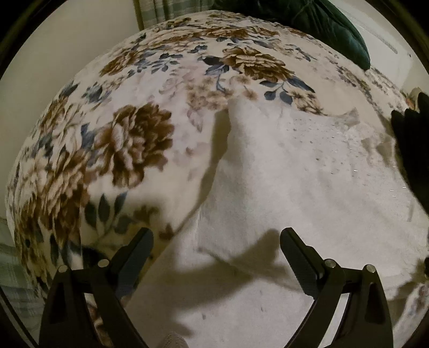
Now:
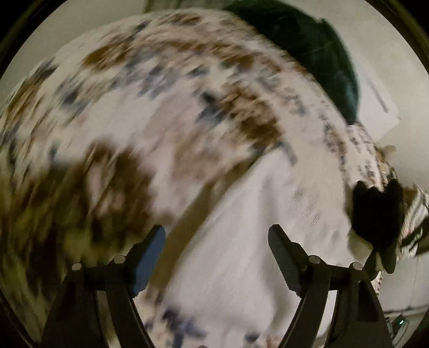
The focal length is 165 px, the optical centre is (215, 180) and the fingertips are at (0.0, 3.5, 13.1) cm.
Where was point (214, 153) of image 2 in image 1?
[225, 89]
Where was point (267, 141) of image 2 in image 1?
[277, 76]
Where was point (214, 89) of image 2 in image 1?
[216, 53]
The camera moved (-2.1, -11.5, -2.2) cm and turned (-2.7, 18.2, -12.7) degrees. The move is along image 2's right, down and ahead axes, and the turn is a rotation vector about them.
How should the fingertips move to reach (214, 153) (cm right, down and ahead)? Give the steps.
Same point in image 1: (225, 89)
Lens distortion: too large to triangulate
Depth by eye ≈ 24.6 cm
Right of the camera ≈ -0.3 cm
Down from the camera ≈ -4.2 cm
Offset = (right, down, depth) - fingertips = (-0.3, -4.2, 24.6) - (0.0, 3.5, 13.1) = (-0.3, -7.7, 11.5) cm
Between the fingers? no
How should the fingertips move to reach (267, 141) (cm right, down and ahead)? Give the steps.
Same point in image 1: (277, 76)
Lens distortion: too large to triangulate
Depth by eye ≈ 30.0 cm
Right of the camera ≈ 9.9 cm
Down from the camera ≈ -7.7 cm
Offset = (right, down, depth) - fingertips = (9.9, -7.7, 30.0) - (0.0, 3.5, 13.1) = (9.9, -11.2, 16.9) cm
Between the fingers? no
